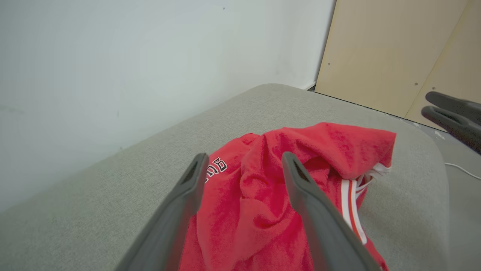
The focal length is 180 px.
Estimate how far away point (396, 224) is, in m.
0.229
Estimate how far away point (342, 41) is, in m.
1.101
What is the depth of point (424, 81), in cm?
95.5
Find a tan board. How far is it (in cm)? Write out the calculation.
Pixel: (389, 34)
Endpoints: (330, 27), (436, 59)
Size in pixels = sqrt((436 - 330)^2 + (59 - 27)^2) = 111 px
True size: about 57.2 cm
Depth = focal length * true size / size in pixels = 180 * 57.2 / 111 = 92.8 cm
